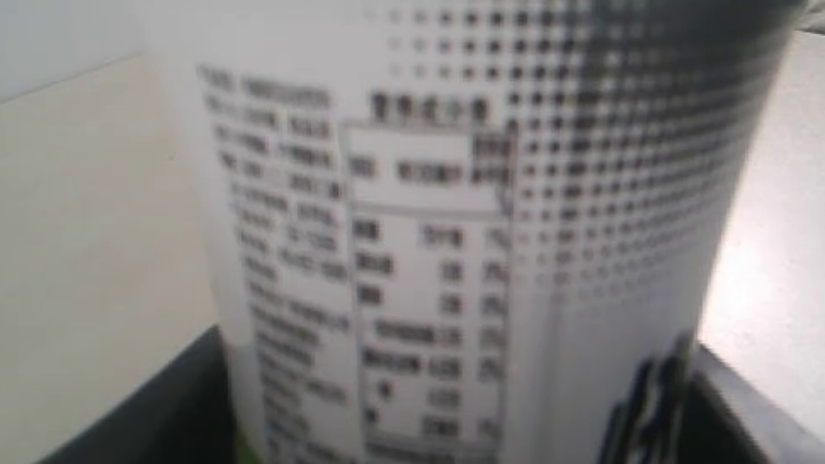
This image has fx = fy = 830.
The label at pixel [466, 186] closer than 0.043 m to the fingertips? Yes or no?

No.

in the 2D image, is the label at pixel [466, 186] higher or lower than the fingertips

Higher.

